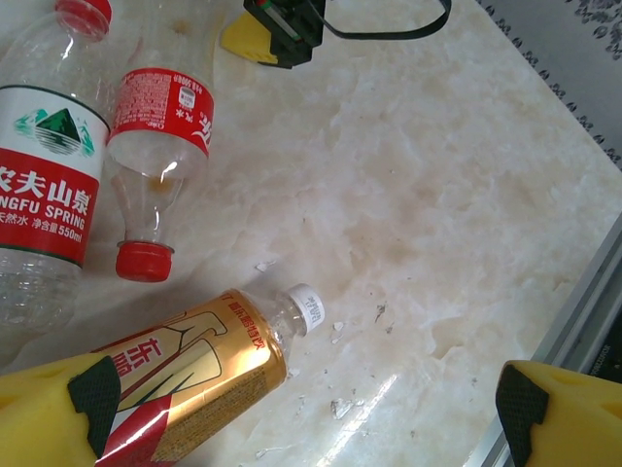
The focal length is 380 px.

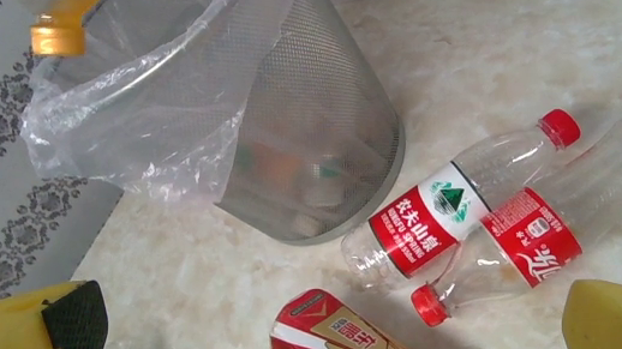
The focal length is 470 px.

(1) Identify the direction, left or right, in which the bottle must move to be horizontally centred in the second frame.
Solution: Left.
